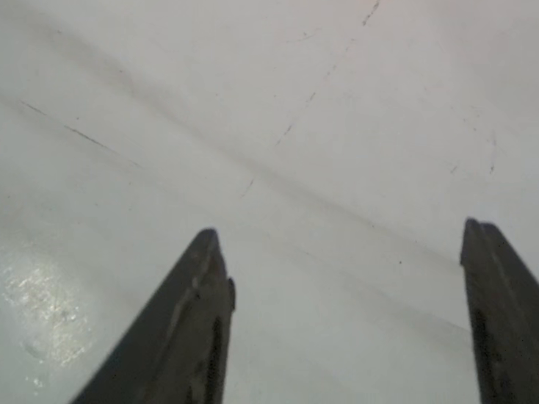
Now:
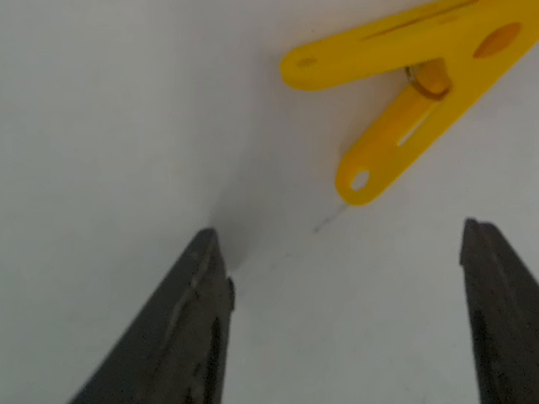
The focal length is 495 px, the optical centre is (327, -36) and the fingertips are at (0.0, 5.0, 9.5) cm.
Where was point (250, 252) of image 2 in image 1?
[324, 46]
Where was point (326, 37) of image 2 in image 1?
out of view
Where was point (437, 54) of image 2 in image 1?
out of view
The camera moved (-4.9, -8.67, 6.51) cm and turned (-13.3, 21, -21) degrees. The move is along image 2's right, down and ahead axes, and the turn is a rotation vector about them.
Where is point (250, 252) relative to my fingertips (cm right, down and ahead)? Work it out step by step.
In image 1: (324, 46)
Lens distortion: small
Without the rotation = (324, 46) rotated by (13.3, -21, 21) degrees = (128, -109)
Disparity in y = -109 − 252 = -361 px
Pixels from centre = -109 − (-36) = -73 px
Depth = (focal length × move down − pixels from centre × move ahead) ÷ disparity = (495 × (-8.67) − (-73) × 6.51) ÷ (-361) = (-4291.65 − (-475.23)) ÷ (-361) = -3816.42 ÷ (-361) = 10.6 cm
Right of the camera ≈ -1.7 cm
Down from the camera ≈ 5.8 cm
Offset = (right, down, depth) − fingertips = (-1.7, 5.8, 10.6) − (0.0, 5.0, 9.5) = (-1.7, 0.8, 1.1) cm
Between the fingers? maybe
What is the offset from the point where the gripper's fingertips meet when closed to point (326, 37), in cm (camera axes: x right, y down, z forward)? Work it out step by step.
In image 1: out of view, so can't triangulate
Depth by eye ≈ 10.1 cm
Right of the camera = (x − centre x) × depth ÷ focal length = (326 − 327) × 10.1 ÷ 495 = 0.0 cm
Down from the camera = (y − centre y) × depth ÷ focal length = (37 − (-36)) × 10.1 ÷ 495 = 1.5 cm
Offset = (right, down, depth) − fingertips = (0.0, 1.5, 10.1) − (0.0, 5.0, 9.5) = (0.0, -3.5, 0.6) cm
Between the fingers? no
